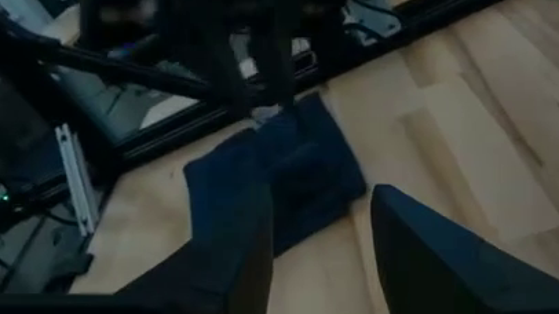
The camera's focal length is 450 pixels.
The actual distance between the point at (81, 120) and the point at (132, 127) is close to 10.1 cm.
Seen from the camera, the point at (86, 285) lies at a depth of 50.8 cm.
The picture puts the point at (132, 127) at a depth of 70.6 cm.
